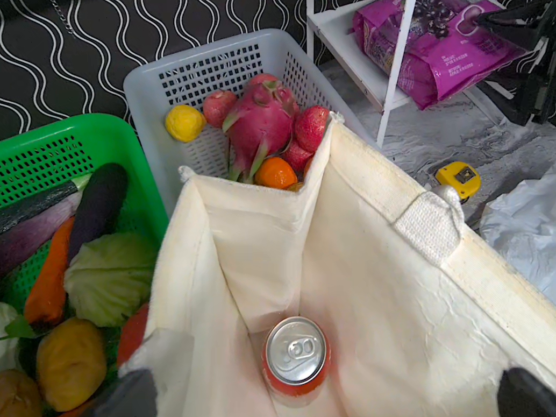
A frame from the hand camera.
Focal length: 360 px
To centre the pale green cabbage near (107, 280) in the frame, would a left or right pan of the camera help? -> left
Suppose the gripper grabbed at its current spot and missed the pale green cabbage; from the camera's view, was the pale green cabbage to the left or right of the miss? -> left
